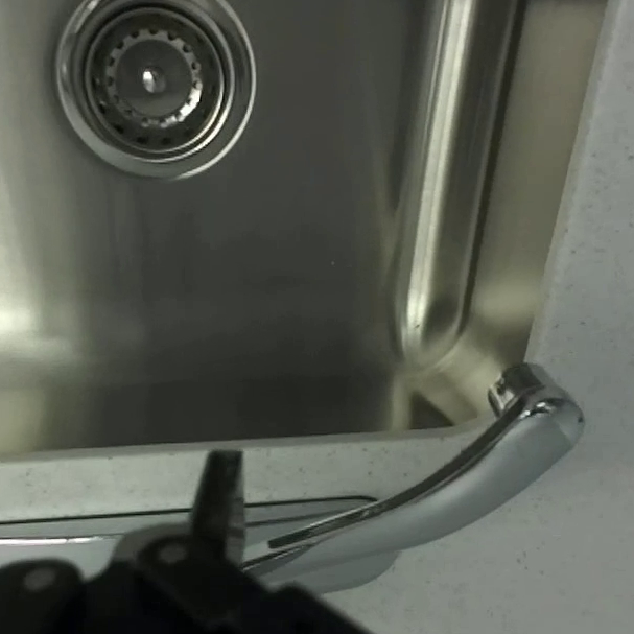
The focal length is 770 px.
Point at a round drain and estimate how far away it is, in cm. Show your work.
Location: (156, 71)
Opposite edges: (59, 89), (254, 89)
Span in the image = 254 - 59 = 195 px
Physical span ~ 12.0 cm
Distance = focal length * physical span / span in the image = 770 * 12.0 / 195 = 47.4 cm
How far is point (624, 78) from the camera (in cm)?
35.7
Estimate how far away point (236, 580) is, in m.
0.108
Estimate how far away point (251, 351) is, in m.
0.546
